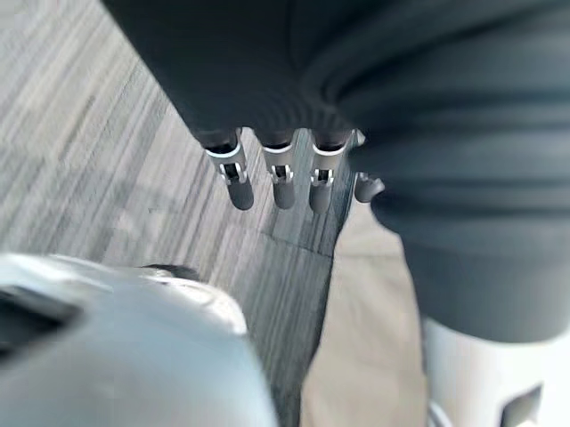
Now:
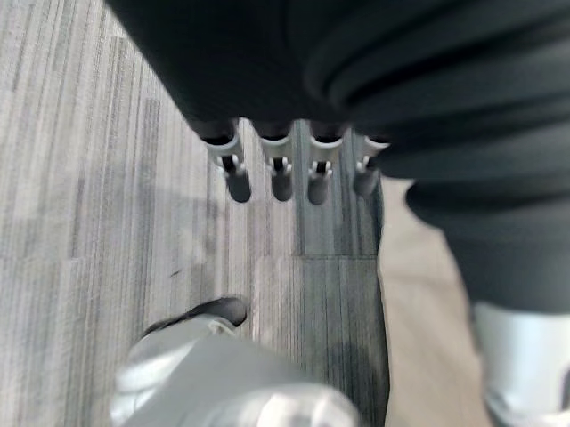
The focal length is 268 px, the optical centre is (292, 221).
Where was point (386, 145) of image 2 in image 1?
on the gripper
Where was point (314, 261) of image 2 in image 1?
[278, 244]
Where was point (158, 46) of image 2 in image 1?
on the gripper
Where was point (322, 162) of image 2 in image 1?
on the gripper
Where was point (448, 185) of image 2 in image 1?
on the gripper
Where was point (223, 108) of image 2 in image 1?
on the gripper
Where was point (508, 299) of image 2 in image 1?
on the gripper
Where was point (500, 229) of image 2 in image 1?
on the gripper
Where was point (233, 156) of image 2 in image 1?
on the gripper
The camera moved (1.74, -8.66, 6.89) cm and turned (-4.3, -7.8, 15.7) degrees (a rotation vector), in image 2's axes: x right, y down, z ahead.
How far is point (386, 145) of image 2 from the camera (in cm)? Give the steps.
In image 1: it moves with the camera, so can't triangulate
Depth by eye ≈ 6.8 cm
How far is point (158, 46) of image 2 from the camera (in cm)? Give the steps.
In image 1: it moves with the camera, so can't triangulate
Depth by eye ≈ 6.3 cm
